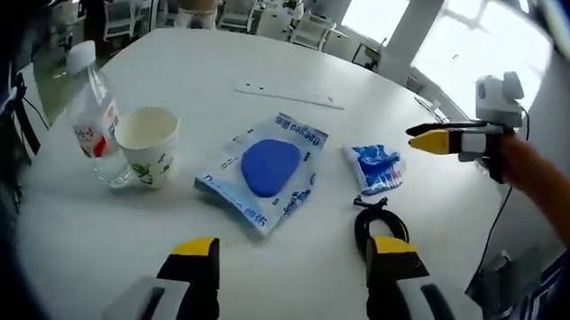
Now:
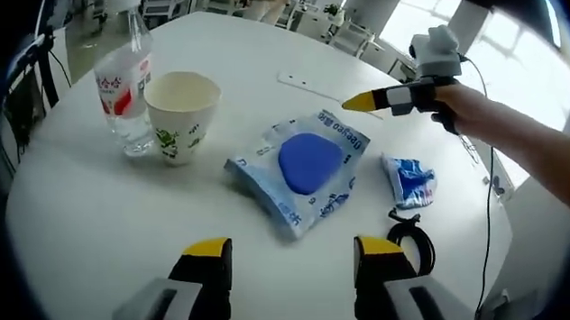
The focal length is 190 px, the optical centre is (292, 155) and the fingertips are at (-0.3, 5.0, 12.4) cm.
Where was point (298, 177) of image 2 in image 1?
[261, 182]
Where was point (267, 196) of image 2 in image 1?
[233, 206]
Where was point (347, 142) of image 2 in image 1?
[306, 141]
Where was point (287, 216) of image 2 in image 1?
[253, 219]
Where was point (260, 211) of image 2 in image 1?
[229, 218]
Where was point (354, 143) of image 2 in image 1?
[313, 140]
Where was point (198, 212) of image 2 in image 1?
[178, 226]
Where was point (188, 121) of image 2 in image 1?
[156, 152]
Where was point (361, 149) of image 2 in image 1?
[320, 145]
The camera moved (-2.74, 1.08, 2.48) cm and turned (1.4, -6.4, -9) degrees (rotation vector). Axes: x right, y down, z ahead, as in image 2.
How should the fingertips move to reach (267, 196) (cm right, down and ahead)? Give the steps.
In image 1: (233, 206)
Lens distortion: too large to triangulate
Depth by eye ≈ 17.6 cm
Right of the camera = (x − centre x) × depth / focal length = (267 − 292) × 17.6 / 190 = -2.3 cm
Down from the camera = (y − centre y) × depth / focal length = (196 − 155) × 17.6 / 190 = 3.8 cm
Offset = (right, down, depth) − fingertips = (-2.3, 3.8, 17.6) − (-0.3, 5.0, 12.4) = (-2.0, -1.2, 5.2) cm
Between the fingers? no
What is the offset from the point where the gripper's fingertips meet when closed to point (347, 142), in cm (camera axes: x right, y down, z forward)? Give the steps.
In image 1: (306, 141)
Lens distortion: too large to triangulate
Depth by eye ≈ 29.7 cm
Right of the camera ≈ 8.8 cm
Down from the camera ≈ -2.1 cm
Offset = (right, down, depth) − fingertips = (8.8, -2.1, 29.7) − (-0.3, 5.0, 12.4) = (9.1, -7.1, 17.3) cm
Between the fingers? no
